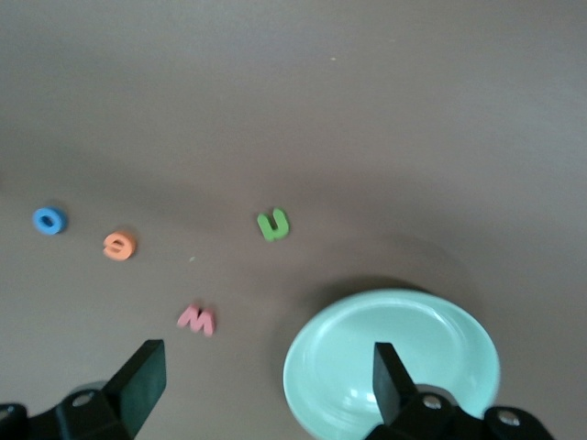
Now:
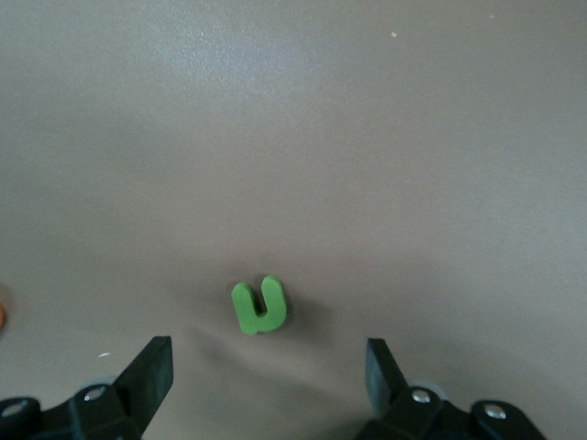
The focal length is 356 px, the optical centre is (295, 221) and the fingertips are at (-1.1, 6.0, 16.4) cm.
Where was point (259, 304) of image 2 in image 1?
[272, 224]
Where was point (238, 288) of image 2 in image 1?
[260, 216]
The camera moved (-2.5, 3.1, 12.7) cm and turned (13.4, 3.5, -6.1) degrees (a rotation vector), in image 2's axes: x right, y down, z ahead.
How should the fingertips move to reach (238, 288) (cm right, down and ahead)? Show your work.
In image 1: (260, 216)
Lens distortion: small
With the camera's turn undone = (260, 216) rotated by (-13.4, -3.5, 6.1) degrees = (233, 296)
Shift in y = 296 - 288 = 8 px, too small to triangulate
Estimated depth ≈ 17.1 cm
Right of the camera = (x - centre x) * depth / focal length = (238 - 295) * 17.1 / 356 = -2.7 cm
Down from the camera = (y - centre y) * depth / focal length = (288 - 221) * 17.1 / 356 = 3.2 cm
Offset = (right, down, depth) - fingertips = (-2.7, 3.2, 17.1) - (-1.1, 6.0, 16.4) = (-1.6, -2.8, 0.7) cm
Between the fingers? no
